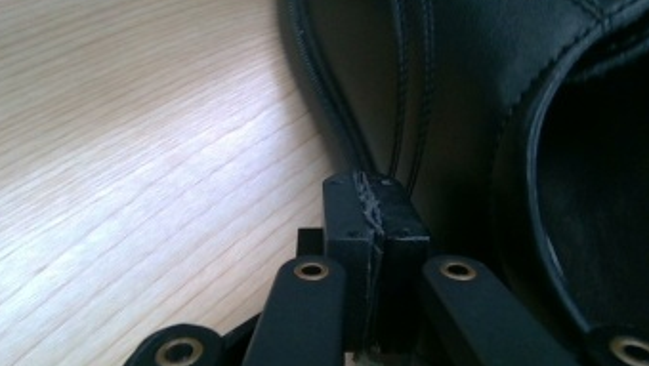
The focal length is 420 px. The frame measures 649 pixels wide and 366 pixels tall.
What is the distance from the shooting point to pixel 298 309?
0.066 meters

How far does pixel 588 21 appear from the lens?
9.0 centimetres

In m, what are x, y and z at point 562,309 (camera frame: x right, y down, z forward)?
(0.044, 0.024, 0.077)

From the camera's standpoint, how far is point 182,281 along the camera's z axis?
0.128m

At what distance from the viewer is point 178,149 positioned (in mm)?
140

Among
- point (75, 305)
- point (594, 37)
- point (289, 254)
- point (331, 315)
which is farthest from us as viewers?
point (289, 254)

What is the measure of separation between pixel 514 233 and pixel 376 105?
0.196 ft

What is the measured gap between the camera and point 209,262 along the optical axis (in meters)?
0.132

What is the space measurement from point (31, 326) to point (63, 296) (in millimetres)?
11

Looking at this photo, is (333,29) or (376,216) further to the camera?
(333,29)

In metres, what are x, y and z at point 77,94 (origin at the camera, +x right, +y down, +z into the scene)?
(-0.081, -0.029, 0.135)

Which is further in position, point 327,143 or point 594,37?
point 327,143

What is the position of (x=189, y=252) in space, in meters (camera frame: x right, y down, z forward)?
(-0.043, 0.022, 0.131)

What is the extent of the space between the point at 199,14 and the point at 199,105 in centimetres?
3.9

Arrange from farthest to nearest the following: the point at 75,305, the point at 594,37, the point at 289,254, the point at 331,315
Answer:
1. the point at 289,254
2. the point at 75,305
3. the point at 594,37
4. the point at 331,315

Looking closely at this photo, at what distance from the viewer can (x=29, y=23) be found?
0.137m

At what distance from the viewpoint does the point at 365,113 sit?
13.7 centimetres

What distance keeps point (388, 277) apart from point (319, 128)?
0.089m

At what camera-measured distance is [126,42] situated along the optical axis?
146 mm

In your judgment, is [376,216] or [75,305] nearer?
[376,216]

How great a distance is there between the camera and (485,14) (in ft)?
0.305

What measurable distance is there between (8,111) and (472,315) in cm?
14.2

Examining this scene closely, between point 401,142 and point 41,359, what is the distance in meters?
0.116
